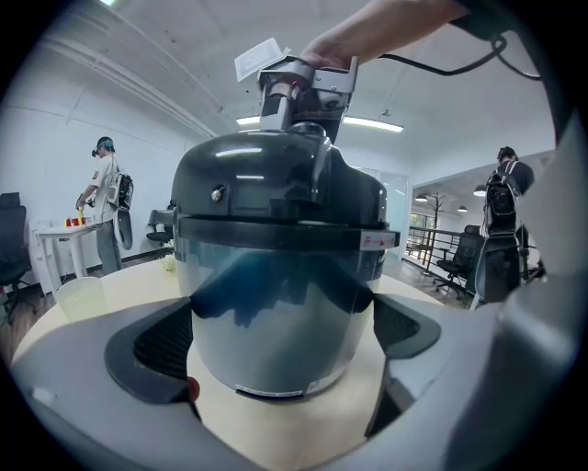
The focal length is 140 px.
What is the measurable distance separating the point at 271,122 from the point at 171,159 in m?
3.651

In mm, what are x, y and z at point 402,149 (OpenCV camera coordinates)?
(3342, -2507, 3076)

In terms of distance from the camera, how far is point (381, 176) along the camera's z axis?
11.157ft

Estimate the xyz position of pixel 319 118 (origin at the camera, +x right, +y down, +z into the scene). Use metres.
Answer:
(0.039, -0.157, 0.154)

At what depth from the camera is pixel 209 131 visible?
2565mm

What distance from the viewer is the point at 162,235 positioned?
6.794 feet

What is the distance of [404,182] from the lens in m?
3.324

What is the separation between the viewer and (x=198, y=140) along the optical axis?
2.859 meters

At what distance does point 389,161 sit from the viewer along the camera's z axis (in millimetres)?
3256

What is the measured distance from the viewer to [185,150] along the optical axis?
2.532 meters

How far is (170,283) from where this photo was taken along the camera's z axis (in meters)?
0.303

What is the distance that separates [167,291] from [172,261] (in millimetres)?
144

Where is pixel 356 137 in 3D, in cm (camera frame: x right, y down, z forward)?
(187.4, -275.7, 329.3)

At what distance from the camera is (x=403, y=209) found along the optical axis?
347.8 cm
